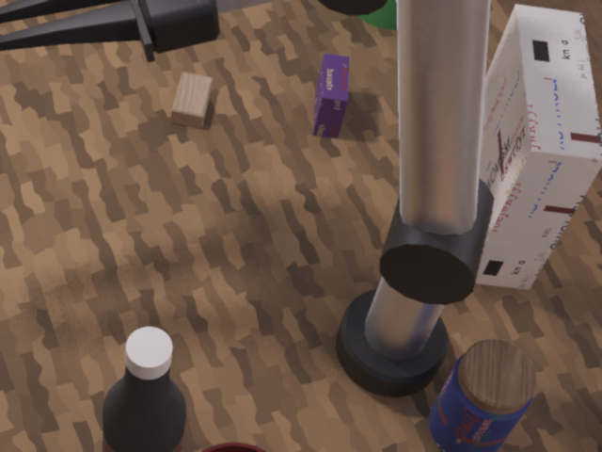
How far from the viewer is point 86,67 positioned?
3.801 ft

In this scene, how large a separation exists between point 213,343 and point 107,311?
100mm

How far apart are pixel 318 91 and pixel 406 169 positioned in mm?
382

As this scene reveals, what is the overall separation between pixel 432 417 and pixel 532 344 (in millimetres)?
143

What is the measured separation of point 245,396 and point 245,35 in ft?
1.438

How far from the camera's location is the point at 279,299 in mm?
1029

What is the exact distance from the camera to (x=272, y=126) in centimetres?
114.9

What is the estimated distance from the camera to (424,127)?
735 mm

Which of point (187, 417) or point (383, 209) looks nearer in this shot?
point (187, 417)

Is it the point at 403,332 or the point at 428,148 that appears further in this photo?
the point at 403,332

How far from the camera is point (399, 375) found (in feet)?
3.154

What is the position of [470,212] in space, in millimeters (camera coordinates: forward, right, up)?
(815, 125, 10)

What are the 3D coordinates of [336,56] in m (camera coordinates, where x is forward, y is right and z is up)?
(1.137, 0.036, 0.173)

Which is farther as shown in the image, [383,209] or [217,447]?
[383,209]

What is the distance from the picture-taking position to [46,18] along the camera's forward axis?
119.0 centimetres

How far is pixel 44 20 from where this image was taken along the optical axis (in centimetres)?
118.8

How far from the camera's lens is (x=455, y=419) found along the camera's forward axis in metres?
0.915
